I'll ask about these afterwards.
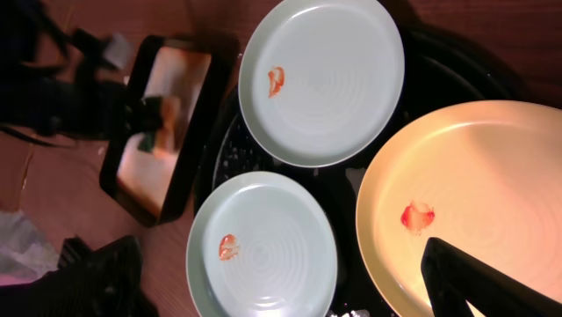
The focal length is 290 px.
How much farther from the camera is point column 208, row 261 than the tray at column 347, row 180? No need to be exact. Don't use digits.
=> Two inches.
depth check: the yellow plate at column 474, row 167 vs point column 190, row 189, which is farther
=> Point column 190, row 189.
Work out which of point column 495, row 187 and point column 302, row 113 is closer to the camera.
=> Point column 495, row 187.
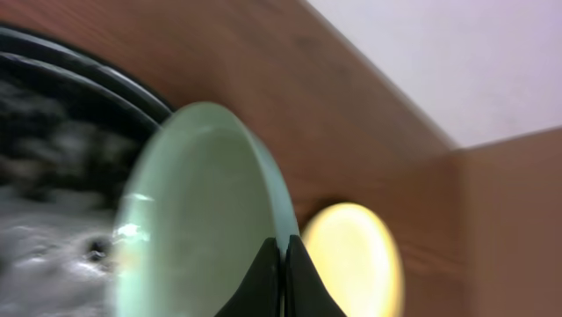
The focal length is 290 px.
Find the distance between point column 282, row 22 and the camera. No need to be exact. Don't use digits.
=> Seventeen inches.
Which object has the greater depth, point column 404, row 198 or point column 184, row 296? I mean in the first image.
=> Point column 184, row 296.
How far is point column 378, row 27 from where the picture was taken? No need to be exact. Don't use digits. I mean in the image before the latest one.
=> Eleven inches.
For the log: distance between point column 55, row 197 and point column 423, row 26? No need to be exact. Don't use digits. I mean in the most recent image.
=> Twenty-one inches.
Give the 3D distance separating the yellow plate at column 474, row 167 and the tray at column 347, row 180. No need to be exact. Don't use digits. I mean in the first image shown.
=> Four inches.
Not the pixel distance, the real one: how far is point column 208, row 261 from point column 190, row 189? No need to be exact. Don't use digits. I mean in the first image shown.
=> Four inches.
